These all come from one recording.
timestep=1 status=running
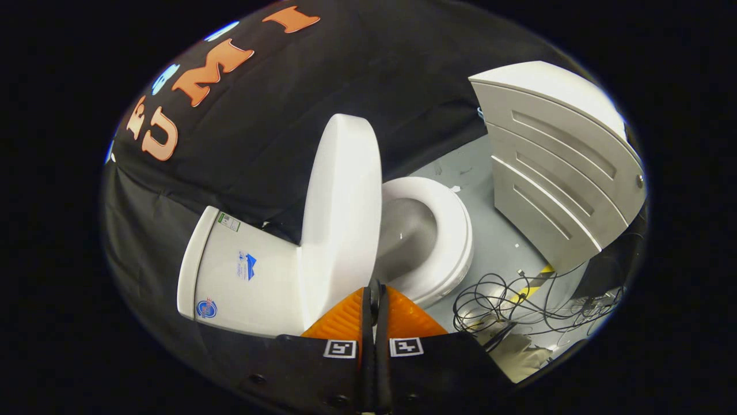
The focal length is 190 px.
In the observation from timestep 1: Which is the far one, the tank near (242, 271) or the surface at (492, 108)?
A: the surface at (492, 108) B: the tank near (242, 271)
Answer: B
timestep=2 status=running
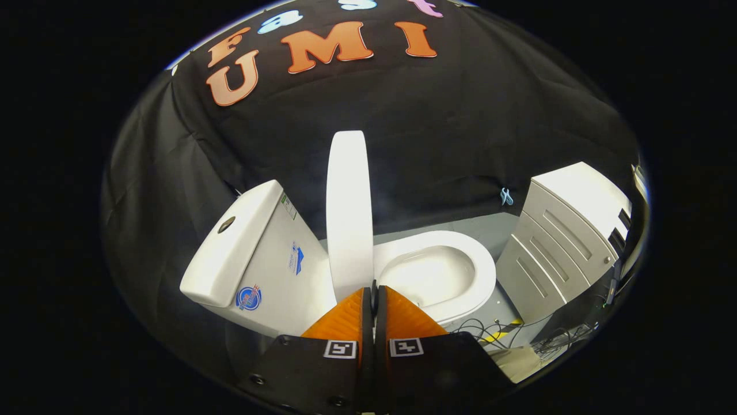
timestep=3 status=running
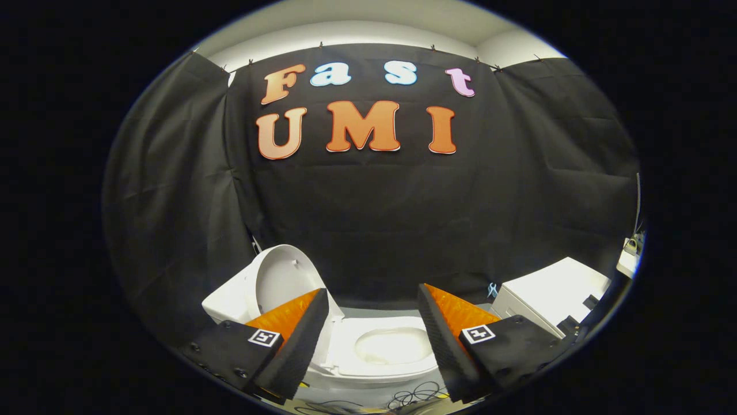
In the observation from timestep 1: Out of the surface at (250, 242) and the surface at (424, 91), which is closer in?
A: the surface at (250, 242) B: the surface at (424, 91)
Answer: A
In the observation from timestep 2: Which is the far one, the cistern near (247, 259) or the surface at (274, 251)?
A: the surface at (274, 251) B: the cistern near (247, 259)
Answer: A
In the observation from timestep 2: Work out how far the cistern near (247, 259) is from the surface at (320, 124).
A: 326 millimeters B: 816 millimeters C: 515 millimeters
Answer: B
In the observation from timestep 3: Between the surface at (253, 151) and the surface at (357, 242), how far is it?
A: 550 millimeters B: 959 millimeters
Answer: B
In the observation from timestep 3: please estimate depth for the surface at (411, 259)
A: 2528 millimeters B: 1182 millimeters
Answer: B
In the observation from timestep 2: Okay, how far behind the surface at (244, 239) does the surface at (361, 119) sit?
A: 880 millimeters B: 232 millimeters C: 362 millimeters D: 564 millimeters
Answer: D
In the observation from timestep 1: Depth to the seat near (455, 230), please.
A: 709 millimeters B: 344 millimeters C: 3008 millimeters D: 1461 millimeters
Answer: B
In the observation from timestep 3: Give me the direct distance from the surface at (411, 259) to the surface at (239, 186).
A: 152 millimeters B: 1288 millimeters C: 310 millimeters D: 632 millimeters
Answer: B
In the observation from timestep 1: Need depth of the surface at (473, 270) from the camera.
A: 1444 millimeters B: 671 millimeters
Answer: B
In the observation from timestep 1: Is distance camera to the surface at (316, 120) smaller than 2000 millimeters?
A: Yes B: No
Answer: A
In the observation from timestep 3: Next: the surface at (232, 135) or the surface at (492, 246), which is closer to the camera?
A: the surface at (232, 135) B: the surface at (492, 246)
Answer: A
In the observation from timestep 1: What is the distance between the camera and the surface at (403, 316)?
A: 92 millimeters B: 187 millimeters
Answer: A
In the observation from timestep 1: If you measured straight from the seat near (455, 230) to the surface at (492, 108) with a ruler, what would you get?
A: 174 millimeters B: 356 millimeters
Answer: B
